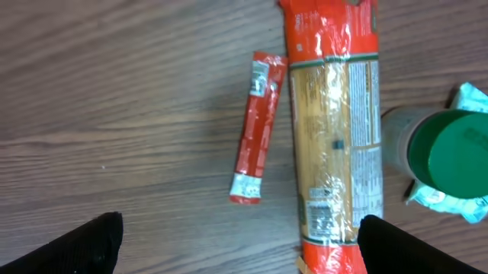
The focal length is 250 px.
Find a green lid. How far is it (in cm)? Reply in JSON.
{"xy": [450, 159], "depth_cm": 17.9}
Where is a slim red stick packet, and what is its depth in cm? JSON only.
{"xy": [255, 137], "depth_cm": 25.1}
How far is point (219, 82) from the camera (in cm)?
25.2
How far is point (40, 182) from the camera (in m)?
0.27
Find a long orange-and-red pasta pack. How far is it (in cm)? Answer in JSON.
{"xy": [335, 130], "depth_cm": 22.5}
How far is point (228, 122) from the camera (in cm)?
26.0
